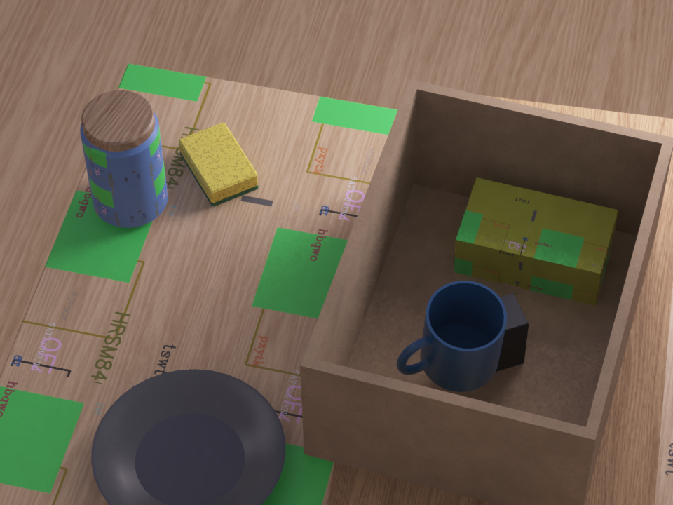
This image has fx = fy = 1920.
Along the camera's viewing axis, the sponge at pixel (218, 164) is 2.26 meters out.
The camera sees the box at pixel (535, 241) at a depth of 2.13 meters.
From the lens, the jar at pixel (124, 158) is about 2.13 meters away.
